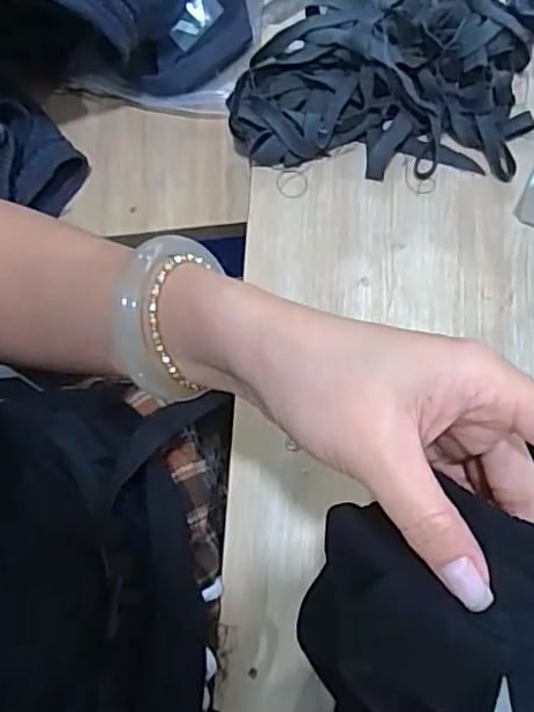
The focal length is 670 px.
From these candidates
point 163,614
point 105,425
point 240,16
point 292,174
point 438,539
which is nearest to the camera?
point 438,539

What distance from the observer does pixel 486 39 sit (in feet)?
1.537

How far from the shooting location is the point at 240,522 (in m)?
0.455

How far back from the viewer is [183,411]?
1.484ft

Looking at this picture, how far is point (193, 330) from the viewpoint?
25.6 centimetres

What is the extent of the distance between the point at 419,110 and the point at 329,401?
1.144 feet

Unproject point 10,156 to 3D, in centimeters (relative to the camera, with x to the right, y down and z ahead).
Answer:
(-20.0, -15.8, 55.8)

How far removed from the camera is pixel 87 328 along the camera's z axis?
29.7cm

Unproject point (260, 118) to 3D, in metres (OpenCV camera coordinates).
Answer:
(-0.004, -0.184, 0.522)

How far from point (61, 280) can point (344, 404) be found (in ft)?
0.498

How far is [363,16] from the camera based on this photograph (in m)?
0.488

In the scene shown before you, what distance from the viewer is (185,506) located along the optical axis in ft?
1.398

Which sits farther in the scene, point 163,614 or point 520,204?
point 520,204

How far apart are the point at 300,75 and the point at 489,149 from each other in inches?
6.12

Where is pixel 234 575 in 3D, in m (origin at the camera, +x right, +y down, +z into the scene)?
(-0.019, 0.143, 0.442)

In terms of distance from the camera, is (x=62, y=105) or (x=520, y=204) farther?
(x=62, y=105)

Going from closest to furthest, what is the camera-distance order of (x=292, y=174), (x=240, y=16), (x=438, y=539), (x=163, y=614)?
1. (x=438, y=539)
2. (x=163, y=614)
3. (x=292, y=174)
4. (x=240, y=16)

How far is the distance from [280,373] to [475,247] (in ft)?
0.970

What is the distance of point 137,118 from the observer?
61.6cm

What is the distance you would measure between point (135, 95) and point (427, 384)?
1.615ft

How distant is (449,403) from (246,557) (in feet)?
0.885

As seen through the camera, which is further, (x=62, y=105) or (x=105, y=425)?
(x=62, y=105)

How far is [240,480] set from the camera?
0.463m
